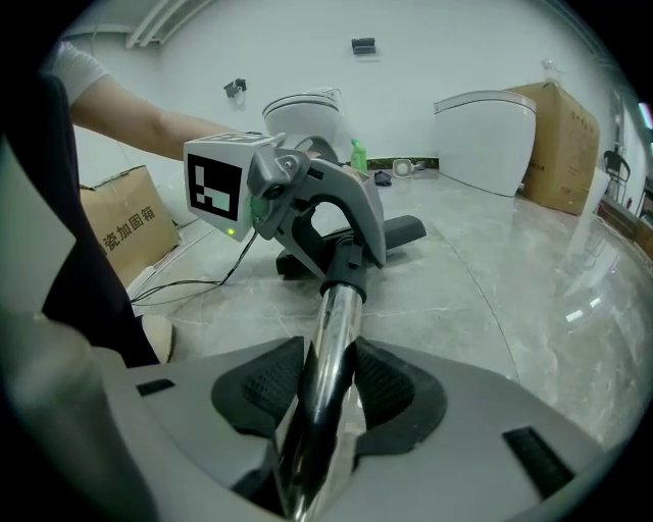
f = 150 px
distant one of pixel (x=387, y=341), pixel (x=244, y=331): pixel (x=244, y=331)
shiny wand pixel: (x=334, y=320)
spatial distance pixel (x=333, y=326) to pixel (x=230, y=242) (m): 0.511
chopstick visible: no
